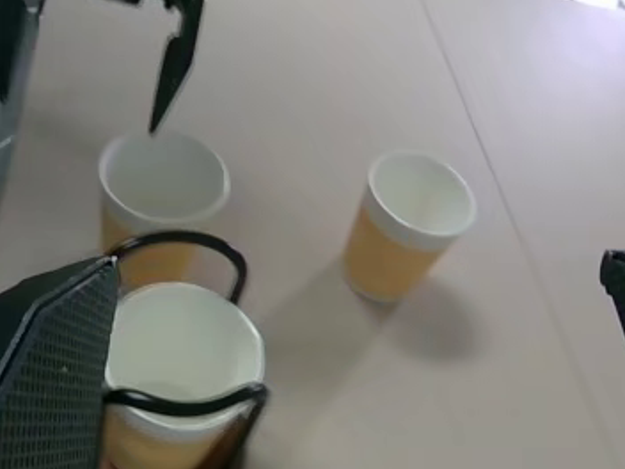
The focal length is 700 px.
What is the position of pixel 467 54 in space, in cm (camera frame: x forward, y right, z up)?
(74.5, 16.4, 19.1)

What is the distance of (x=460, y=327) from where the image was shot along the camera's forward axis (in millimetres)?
497

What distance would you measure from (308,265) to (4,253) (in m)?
0.196

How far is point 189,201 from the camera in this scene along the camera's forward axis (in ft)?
1.394

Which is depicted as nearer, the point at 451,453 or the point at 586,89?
the point at 451,453

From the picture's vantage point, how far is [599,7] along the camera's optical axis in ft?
3.070

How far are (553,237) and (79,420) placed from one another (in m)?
0.551

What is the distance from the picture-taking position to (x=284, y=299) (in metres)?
0.465

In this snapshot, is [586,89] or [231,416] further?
[586,89]

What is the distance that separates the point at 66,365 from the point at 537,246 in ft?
1.756

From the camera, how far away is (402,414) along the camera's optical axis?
1.436 feet

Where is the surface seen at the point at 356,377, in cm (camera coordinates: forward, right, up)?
(44.5, 2.7, -8.8)

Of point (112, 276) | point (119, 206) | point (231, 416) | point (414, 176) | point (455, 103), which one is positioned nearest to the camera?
point (112, 276)

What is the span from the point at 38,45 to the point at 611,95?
1.984ft

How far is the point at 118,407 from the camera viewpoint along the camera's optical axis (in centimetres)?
28.5

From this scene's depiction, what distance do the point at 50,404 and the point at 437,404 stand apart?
15.64 inches

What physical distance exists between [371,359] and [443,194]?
0.385 feet

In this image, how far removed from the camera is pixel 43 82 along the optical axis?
51.5 cm

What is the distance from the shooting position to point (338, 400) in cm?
43.0

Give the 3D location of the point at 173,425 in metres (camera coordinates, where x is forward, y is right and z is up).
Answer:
(0.287, -0.056, -0.077)

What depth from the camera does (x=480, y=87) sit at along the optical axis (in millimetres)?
707

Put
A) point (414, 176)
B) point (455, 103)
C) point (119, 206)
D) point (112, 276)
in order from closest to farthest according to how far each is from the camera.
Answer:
point (112, 276) < point (119, 206) < point (414, 176) < point (455, 103)

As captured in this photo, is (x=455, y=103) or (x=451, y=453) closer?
(x=451, y=453)
